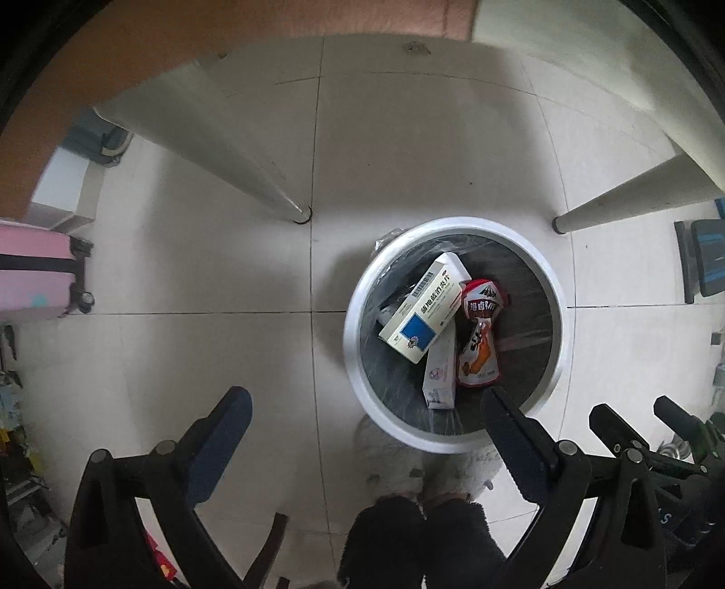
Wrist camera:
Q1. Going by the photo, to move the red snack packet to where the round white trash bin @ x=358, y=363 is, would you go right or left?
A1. left

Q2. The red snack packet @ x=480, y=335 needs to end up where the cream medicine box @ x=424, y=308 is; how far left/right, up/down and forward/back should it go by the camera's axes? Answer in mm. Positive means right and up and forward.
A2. (-93, 39, -42)

